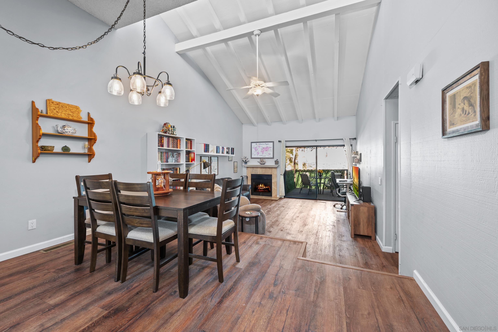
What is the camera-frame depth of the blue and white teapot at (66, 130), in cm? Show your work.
Edges: (56, 129), (76, 129)
Actual size parallel to the image plane ≈ 26.8 cm
Apparent size = 76 - 56 = 20 px
Focal length ≈ 210 px
Depth = focal length * actual size / apparent size = 210 * 26.8 / 20 = 281.4 cm
